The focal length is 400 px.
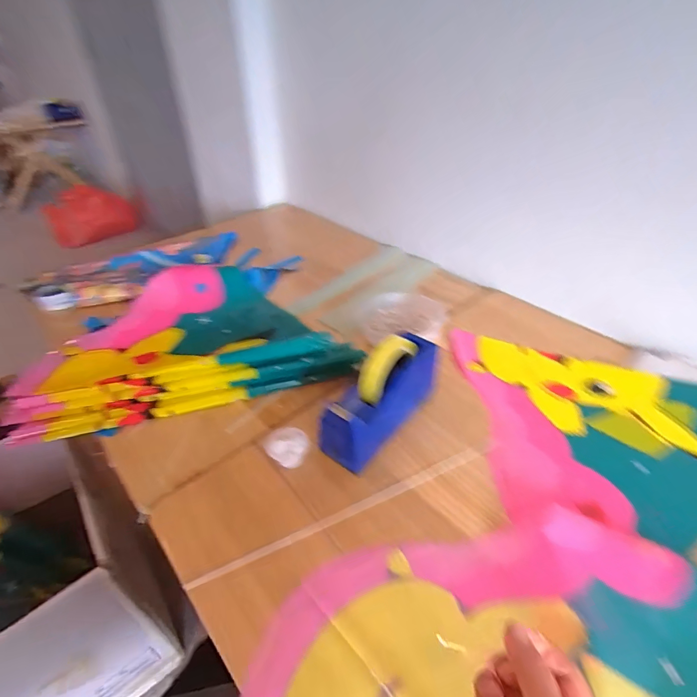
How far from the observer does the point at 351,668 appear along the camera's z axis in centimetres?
36.6

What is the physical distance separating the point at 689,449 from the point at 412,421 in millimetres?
384

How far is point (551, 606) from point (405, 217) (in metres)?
1.605

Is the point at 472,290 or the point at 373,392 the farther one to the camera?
the point at 472,290

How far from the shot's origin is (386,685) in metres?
0.353

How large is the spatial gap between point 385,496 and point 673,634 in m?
0.300

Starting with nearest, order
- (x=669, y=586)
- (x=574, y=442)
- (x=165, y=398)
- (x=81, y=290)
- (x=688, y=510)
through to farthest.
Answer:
1. (x=669, y=586)
2. (x=688, y=510)
3. (x=574, y=442)
4. (x=165, y=398)
5. (x=81, y=290)

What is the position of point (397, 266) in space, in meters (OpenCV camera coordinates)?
(0.118, -0.197, 0.960)

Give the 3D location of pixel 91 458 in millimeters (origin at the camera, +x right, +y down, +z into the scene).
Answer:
(-458, 197, 709)

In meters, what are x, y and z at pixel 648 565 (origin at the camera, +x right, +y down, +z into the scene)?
(0.312, 0.225, 0.415)

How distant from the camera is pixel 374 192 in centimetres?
162.5

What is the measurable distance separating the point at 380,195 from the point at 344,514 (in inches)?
56.37

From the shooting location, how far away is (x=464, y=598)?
16.24 inches

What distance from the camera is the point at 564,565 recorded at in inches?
16.55

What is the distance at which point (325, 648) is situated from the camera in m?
0.379

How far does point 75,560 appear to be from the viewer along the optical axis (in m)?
0.734

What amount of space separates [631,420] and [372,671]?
0.498 m

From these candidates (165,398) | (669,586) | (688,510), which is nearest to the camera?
(669,586)

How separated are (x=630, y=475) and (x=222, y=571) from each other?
517mm

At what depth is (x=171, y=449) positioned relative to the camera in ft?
1.946

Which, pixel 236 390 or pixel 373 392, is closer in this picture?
pixel 373 392

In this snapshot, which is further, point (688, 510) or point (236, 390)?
point (236, 390)

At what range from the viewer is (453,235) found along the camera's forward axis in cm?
182.8
